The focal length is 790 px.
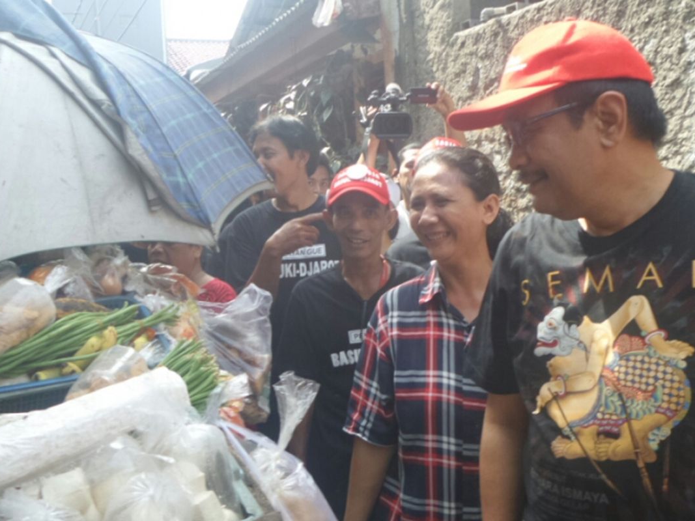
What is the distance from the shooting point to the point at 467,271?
2.43 meters

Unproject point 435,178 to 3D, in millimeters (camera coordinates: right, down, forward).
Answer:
(275, -258, 2461)

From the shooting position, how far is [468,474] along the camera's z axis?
7.28 ft

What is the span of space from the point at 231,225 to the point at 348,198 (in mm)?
1155

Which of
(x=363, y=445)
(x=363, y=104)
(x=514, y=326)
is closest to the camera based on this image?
(x=514, y=326)

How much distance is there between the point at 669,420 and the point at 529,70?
738 mm

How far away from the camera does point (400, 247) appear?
3.55m

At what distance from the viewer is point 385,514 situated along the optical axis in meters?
2.45

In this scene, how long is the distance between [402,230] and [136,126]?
2.07 m

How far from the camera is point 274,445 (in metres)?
2.13

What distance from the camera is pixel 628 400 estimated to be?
4.85 feet

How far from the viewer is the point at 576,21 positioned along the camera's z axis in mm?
1684

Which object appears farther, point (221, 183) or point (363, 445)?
point (221, 183)

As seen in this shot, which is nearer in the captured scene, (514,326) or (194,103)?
(514,326)

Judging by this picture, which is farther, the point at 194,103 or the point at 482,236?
the point at 194,103

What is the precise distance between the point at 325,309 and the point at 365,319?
16 centimetres

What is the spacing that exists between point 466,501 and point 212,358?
2.74 ft

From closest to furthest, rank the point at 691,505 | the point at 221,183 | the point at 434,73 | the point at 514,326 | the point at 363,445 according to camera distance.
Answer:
the point at 691,505
the point at 514,326
the point at 363,445
the point at 221,183
the point at 434,73

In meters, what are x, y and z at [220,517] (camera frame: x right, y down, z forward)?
(-0.28, 0.56, 1.71)

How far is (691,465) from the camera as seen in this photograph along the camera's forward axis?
4.67 ft

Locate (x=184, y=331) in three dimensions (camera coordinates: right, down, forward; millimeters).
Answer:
(-516, 224, 2486)

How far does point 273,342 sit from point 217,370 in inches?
52.6

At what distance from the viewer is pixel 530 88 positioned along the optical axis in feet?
5.20
